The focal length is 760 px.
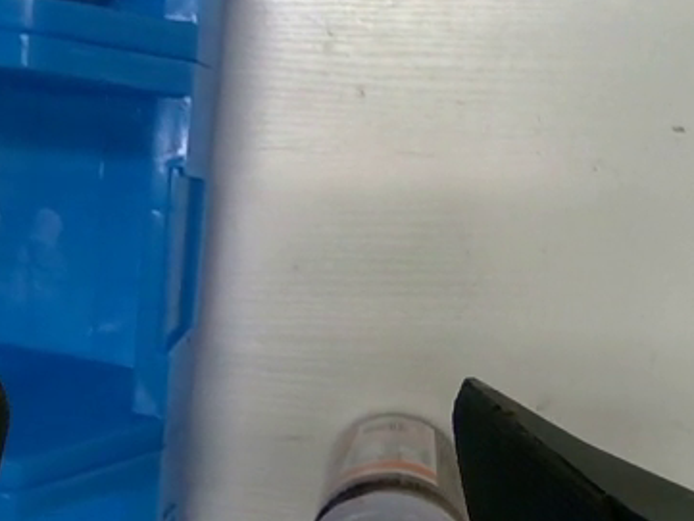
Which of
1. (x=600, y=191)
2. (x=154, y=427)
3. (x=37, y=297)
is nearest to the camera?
(x=154, y=427)

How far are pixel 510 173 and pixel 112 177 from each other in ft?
0.57

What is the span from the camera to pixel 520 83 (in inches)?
12.69

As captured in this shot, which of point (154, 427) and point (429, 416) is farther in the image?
point (429, 416)

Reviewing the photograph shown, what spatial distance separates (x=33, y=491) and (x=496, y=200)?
21.7 cm

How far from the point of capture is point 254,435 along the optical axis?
352mm

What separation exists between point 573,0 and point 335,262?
0.466ft

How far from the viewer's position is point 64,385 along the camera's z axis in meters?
0.31

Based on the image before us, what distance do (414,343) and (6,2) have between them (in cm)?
21.1

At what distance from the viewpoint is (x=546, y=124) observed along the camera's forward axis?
324mm

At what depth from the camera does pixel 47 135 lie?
33.8 centimetres

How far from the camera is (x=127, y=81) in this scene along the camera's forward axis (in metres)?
0.25

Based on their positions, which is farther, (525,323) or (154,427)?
(525,323)

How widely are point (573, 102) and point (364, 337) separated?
13.1 cm

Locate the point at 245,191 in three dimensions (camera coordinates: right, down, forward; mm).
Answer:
(-46, -31, 337)

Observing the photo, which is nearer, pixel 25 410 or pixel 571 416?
pixel 25 410

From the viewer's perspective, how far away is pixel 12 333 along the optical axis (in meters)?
0.35

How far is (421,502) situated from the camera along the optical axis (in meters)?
0.26

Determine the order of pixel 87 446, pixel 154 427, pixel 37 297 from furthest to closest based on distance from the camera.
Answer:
pixel 37 297 → pixel 154 427 → pixel 87 446

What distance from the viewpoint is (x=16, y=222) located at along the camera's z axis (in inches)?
13.59

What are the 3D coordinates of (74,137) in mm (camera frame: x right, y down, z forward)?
(-125, -56, 337)

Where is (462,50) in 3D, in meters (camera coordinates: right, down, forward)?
(0.046, -0.086, 0.322)

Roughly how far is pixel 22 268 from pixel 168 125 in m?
0.12
